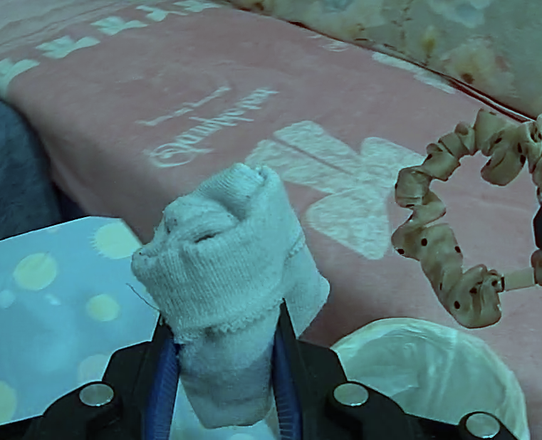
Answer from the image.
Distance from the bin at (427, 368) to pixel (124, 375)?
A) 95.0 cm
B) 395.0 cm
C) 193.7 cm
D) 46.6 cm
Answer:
D) 46.6 cm
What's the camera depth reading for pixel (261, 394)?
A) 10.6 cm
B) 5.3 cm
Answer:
A) 10.6 cm
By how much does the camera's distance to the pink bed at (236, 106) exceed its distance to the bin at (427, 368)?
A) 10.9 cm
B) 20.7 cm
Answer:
B) 20.7 cm
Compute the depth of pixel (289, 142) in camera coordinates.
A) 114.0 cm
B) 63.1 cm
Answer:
B) 63.1 cm
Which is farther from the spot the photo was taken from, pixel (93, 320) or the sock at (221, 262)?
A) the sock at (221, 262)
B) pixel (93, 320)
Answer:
B) pixel (93, 320)
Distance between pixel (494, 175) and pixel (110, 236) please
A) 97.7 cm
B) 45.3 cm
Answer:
B) 45.3 cm
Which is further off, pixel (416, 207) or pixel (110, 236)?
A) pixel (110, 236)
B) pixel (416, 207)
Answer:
A) pixel (110, 236)
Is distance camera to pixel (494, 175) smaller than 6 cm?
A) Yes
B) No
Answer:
B) No
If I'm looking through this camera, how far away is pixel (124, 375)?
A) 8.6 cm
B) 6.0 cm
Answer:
A) 8.6 cm
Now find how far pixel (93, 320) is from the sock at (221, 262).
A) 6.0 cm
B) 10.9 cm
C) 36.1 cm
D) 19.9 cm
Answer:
C) 36.1 cm
